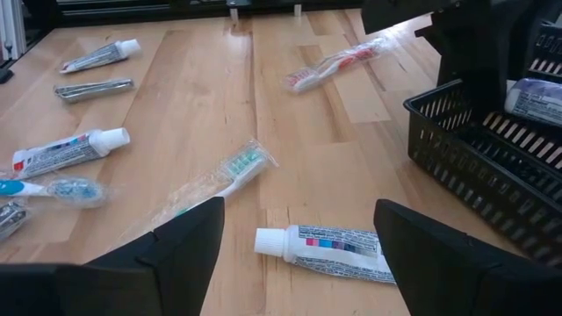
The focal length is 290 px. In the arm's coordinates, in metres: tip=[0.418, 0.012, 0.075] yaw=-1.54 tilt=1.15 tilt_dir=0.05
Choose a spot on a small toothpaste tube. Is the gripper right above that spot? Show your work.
Small toothpaste tube: pixel (326, 251)
Spot straight below the gripper: (301, 295)
Gap right in the picture: about 0.015 m
Gap up in the picture: about 0.019 m
Picture right, in the arm's axes = (cos(yaw), sin(yaw)) = (cos(-1.54), sin(-1.54)) = (0.031, -1.000)
Picture up, in the arm's axes = (-sin(yaw), cos(yaw)) = (1.000, 0.031)
Move = gap right * picture right + gap up * picture up = 0.015 * (0.031, -1.000) + 0.019 * (1.000, 0.031) = (0.019, -0.014) m
Target = tip + move = (0.418, 0.012) + (0.019, -0.014) = (0.437, -0.002) m
Length of the move = sqrt(0.019^2 + (-0.014)^2) = 0.024 m
Lined up (within 0.02 m)? 0.024 >= 0.02, so no
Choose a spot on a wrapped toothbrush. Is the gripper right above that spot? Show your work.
Wrapped toothbrush: pixel (219, 179)
Spot straight below the gripper: (301, 295)
Gap right in the picture: about -0.061 m
Gap up in the picture: about 0.087 m
Picture right, in the arm's axes = (cos(yaw), sin(yaw)) = (cos(-1.54), sin(-1.54)) = (0.031, -1.000)
Picture up, in the arm's axes = (-sin(yaw), cos(yaw)) = (1.000, 0.031)
Move = gap right * picture right + gap up * picture up = -0.061 * (0.031, -1.000) + 0.087 * (1.000, 0.031) = (0.085, 0.064) m
Target = tip + move = (0.418, 0.012) + (0.085, 0.064) = (0.503, 0.076) m
Length of the move = sqrt(0.085^2 + 0.064^2) = 0.106 m
Lined up (within 0.02 m)? 0.106 >= 0.02, so no
